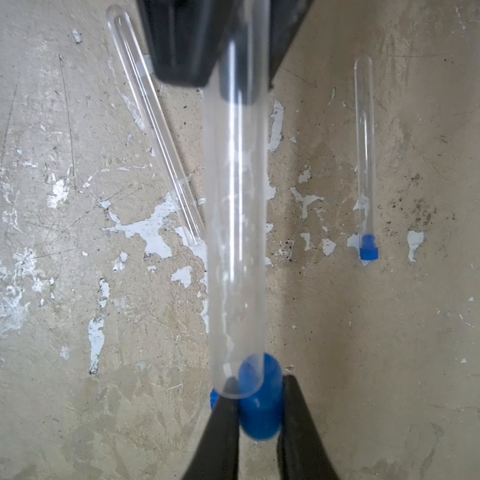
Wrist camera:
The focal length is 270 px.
1. How far left or right of the fingertips is the capped tube at pixel (364, 146)? Give it in cm. Round it. Tell me briefly.
My estimate is 9 centimetres right.
2. How far left or right of the fingertips is the bare tube at pixel (159, 124)? Give it in cm. Round it. Tell me briefly.
My estimate is 7 centimetres left.
3. How far from the camera would you say the blue stopper is? Give it in cm. Round it. Tell me briefly.
It's 8 centimetres away.
4. In the approach direction, what's the distance between the fingertips and the bare tube at pixel (159, 124)? Give it in cm. Round it. Tell me briefly.
Looks like 14 centimetres.
